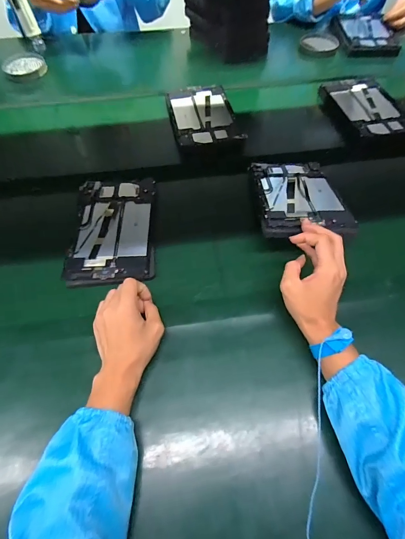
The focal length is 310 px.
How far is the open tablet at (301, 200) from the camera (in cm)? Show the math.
Edge pixels: (255, 212), (351, 213)
Actual size: about 17.9 cm
Size in pixels = sqrt((351 - 255)^2 + (213 - 212)^2) = 96 px
Distance = focal length * actual size / size in pixels = 310 * 17.9 / 96 = 57.8 cm
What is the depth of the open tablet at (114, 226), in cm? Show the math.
Edge pixels: (108, 183), (108, 284)
Actual size: about 19.3 cm
Size in pixels = 284 - 183 = 101 px
Distance = focal length * actual size / size in pixels = 310 * 19.3 / 101 = 59.2 cm
